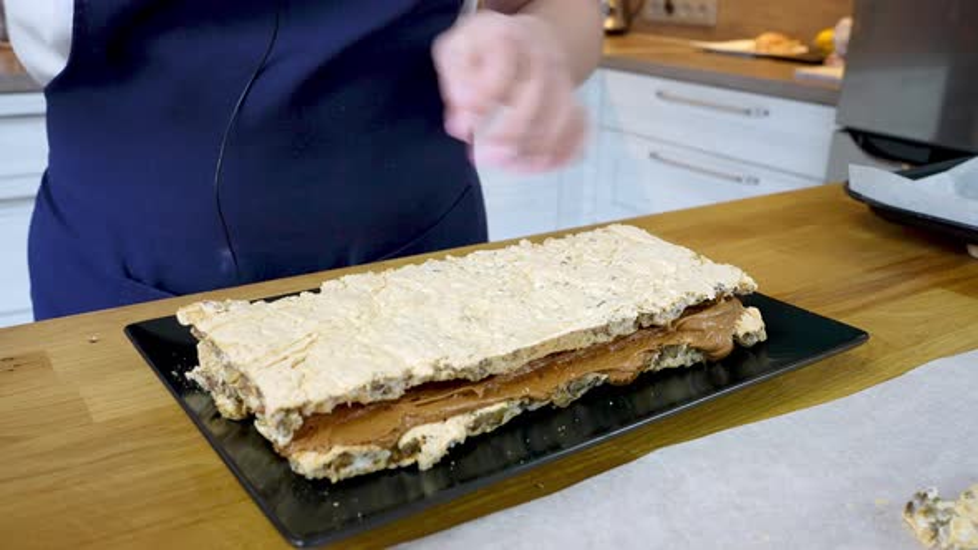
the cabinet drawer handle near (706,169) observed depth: 74in
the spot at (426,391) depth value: 33in
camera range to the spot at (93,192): 41in
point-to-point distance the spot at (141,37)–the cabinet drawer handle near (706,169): 42in
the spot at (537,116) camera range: 35in
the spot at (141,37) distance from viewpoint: 39in
